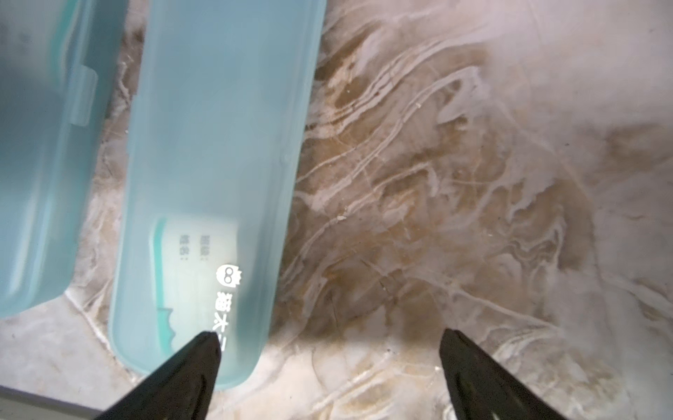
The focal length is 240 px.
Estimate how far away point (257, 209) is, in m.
0.11
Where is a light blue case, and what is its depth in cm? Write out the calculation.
Pixel: (221, 102)
Edge pixels: (128, 169), (291, 197)
Size in the image = √((291 - 128)² + (197 - 169)²) = 165 px
True size ≈ 7.5 cm
Distance = focal length × true size / size in the image = 240 × 7.5 / 165 = 10.9 cm
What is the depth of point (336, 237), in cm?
12.4
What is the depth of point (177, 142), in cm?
10.5
